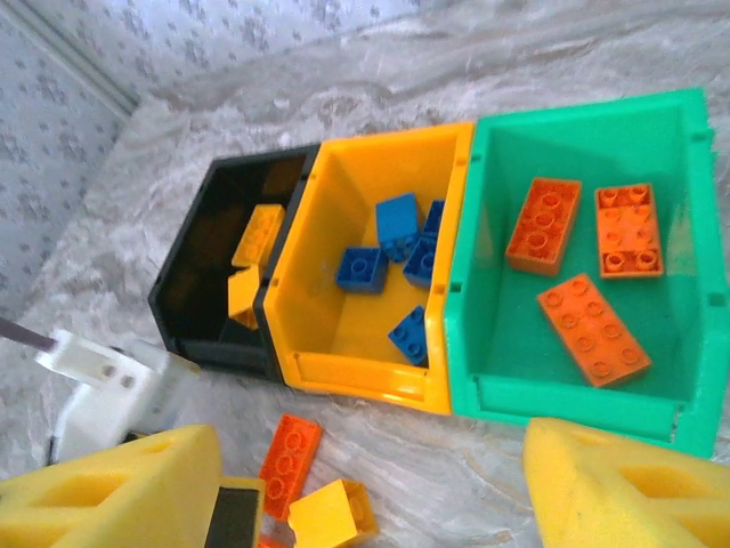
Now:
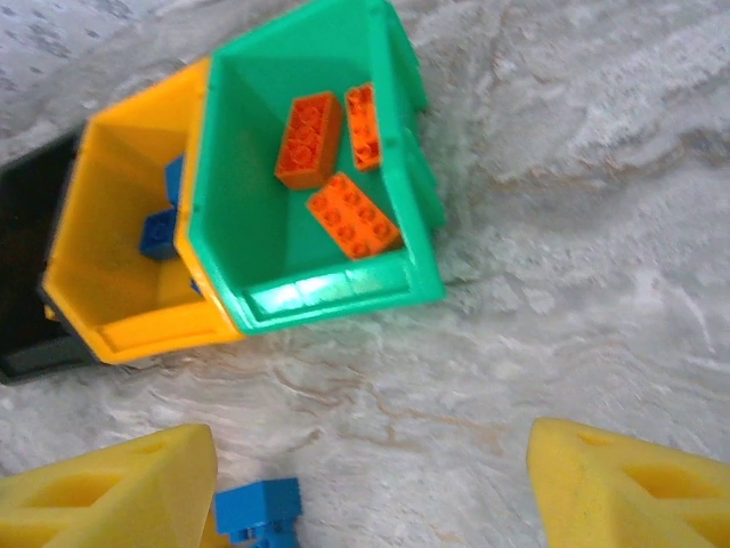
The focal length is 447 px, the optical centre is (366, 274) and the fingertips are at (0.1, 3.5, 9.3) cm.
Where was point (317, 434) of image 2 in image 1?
[505, 537]
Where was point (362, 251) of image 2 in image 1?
[603, 371]
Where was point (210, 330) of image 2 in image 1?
[416, 397]
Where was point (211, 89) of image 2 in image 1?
[475, 159]
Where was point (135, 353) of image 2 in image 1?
[321, 387]
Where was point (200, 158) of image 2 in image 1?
[459, 231]
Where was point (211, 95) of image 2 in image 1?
[475, 165]
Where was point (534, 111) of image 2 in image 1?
out of view
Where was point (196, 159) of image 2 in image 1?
[455, 231]
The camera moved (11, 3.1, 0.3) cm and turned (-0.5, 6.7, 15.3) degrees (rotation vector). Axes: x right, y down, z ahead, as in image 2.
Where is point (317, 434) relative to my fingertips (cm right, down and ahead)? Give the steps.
Match in image 1: (505, 537)
Lens distortion: small
Corrected for the turn = (505, 537) rotated by (0.5, -6.7, -15.3) degrees = (510, 485)
Parallax in x = 510 - 317 = 193 px
Pixels from centre = 510 - 366 = 144 px
Depth = (focal length * move right - pixels from centre * move ahead) / parallax = (447 * 11 - 144 * 0.3) / 193 = (4917 - 43.2) / 193 = 4873.8 / 193 = 25.3 cm
Right of the camera = (x - centre x) * depth / focal length = (317 - 366) * 25.3 / 447 = -2.8 cm
Down from the camera = (y - centre y) * depth / focal length = (434 - 274) * 25.3 / 447 = 9.1 cm
Offset = (right, down, depth) - fingertips = (-2.8, 9.1, 25.3) - (0.1, 3.5, 9.3) = (-2.9, 5.6, 16.0) cm
If I closed now, would that point be between the fingertips? no
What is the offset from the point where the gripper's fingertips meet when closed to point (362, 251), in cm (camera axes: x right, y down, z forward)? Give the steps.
Match in image 1: (603, 371)
Lens distortion: small
Corrected for the turn = (603, 371) rotated by (0.5, -6.7, -15.3) degrees = (555, 306)
Parallax in x = 555 - 362 = 193 px
Pixels from centre = 555 - 366 = 189 px
Depth = (focal length * move right - pixels from centre * move ahead) / parallax = (447 * 11 - 189 * 0.3) / 193 = (4917 - 56.7) / 193 = 4860.3 / 193 = 25.2 cm
Right of the camera = (x - centre x) * depth / focal length = (362 - 366) * 25.2 / 447 = -0.2 cm
Down from the camera = (y - centre y) * depth / focal length = (251 - 274) * 25.2 / 447 = -1.3 cm
Offset = (right, down, depth) - fingertips = (-0.2, -1.3, 25.2) - (0.1, 3.5, 9.3) = (-0.3, -4.8, 15.9) cm
If I closed now, would that point be between the fingertips? no
